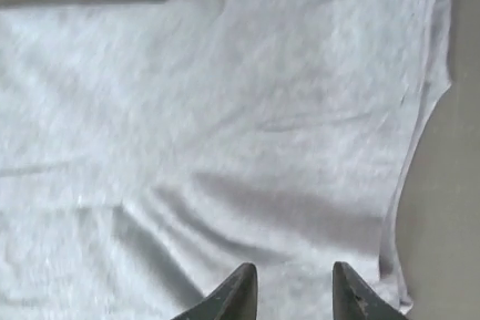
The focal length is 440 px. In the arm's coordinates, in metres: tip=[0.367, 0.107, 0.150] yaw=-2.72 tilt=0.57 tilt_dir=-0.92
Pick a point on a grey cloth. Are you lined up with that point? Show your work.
Grey cloth: pixel (151, 146)
Going straight down, the gripper lands at: (328, 176)
Gap right in the image ≈ -0.117 m
Gap up in the image ≈ 0.016 m
Image right, in the arm's axes = (cos(yaw), sin(yaw)) = (cos(-2.72), sin(-2.72)) = (-0.912, -0.409)
Image up, in the arm's axes = (-sin(yaw), cos(yaw)) = (0.409, -0.912)
Move = gap right × image right + gap up × image up = -0.117 × (-0.912, -0.409) + 0.016 × (0.409, -0.912) = (0.113, 0.033) m
Target = tip + move = (0.367, 0.107) + (0.113, 0.033) = (0.480, 0.140) m
Distance to move = √(0.113² + 0.033²) = 0.118 m
Lined up (within 0.02 m)? 0.118 ≥ 0.02, so no
